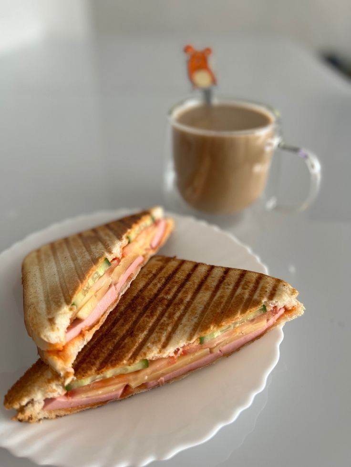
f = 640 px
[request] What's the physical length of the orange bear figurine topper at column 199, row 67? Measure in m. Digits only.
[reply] 0.030
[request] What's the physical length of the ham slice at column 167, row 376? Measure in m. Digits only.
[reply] 0.124
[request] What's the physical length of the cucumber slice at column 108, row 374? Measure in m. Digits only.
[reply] 0.041
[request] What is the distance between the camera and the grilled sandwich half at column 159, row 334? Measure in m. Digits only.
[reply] 0.311
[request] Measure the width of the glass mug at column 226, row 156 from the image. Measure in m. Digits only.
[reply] 0.103
